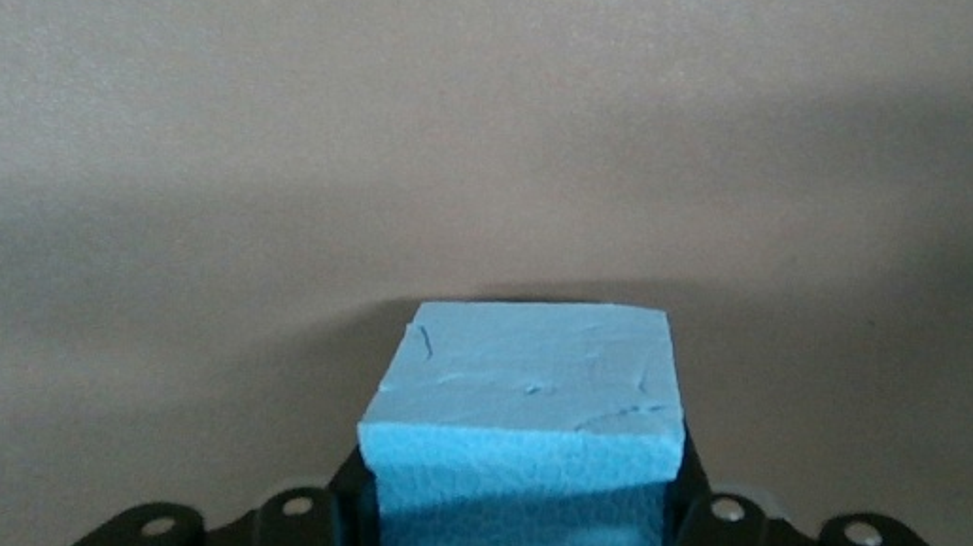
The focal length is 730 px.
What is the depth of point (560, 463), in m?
0.119
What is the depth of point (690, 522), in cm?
11.4
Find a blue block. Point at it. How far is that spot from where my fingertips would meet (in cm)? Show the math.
Where the fingertips would meet: at (532, 472), depth: about 16.4 cm
Blue block: at (524, 433), depth: about 11.8 cm
Ahead = object depth - fingertip depth = 11.8 - 16.4 = -4.6 cm
Right of the fingertips: about 0.2 cm
Down from the fingertips: about -2.4 cm
Distance = sqrt(ahead^2 + right^2 + down^2) = sqrt((-4.6)^2 + 0.2^2 + (-2.4)^2) = 5.2 cm
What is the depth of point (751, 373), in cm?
21.8
